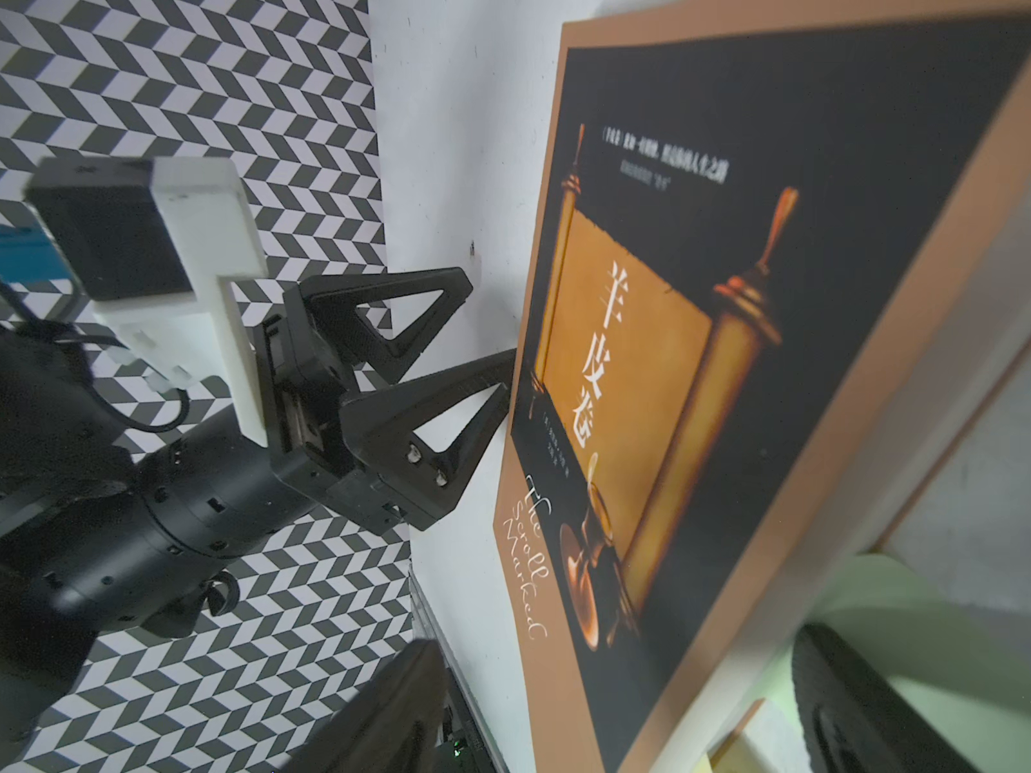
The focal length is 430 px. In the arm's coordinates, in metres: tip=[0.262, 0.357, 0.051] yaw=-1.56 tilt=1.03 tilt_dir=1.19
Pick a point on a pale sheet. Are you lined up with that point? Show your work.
Pale sheet: pixel (888, 601)
Where the gripper would land if lowered straight down: (573, 643)
Error right in the image ~ 0.042 m
Error up in the image ~ 0.019 m
Image right, in the arm's axes = (cos(yaw), sin(yaw)) = (cos(-1.56), sin(-1.56)) = (0.011, -1.000)
Image up, in the arm's axes = (-sin(yaw), cos(yaw)) = (1.000, 0.011)
Move = error right * image right + error up * image up = 0.042 * (0.011, -1.000) + 0.019 * (1.000, 0.011) = (0.019, -0.042) m
New position = tip + move = (0.262, 0.357) + (0.019, -0.042) = (0.281, 0.315) m
Length of the move = sqrt(0.019**2 + (-0.042)**2) = 0.046 m
Lined up (within 0.02 m)? 0.046 >= 0.02, so no
